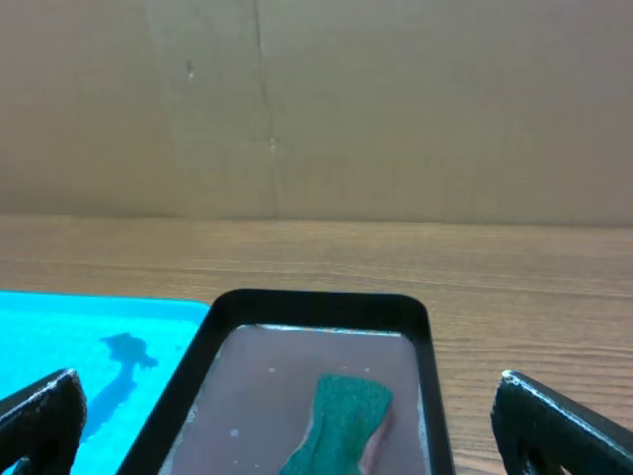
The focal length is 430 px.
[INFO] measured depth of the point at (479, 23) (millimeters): 488
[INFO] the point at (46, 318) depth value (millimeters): 433
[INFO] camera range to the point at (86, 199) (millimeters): 709
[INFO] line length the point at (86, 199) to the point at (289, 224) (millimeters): 368
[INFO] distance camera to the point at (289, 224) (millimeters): 631
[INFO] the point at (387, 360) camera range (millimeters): 362
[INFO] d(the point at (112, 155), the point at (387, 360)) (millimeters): 534
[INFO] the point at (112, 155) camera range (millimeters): 654
